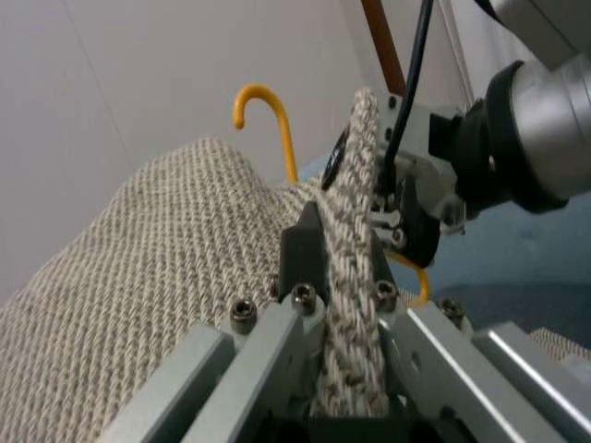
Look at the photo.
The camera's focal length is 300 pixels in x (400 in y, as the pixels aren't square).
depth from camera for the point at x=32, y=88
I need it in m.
0.639 meters.

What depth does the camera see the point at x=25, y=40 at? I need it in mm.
635 millimeters.

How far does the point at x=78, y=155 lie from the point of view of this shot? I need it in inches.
26.6 inches.

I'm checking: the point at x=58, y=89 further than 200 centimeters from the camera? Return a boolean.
False

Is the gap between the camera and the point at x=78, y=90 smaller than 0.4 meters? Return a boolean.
False

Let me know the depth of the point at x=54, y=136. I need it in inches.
25.8 inches.

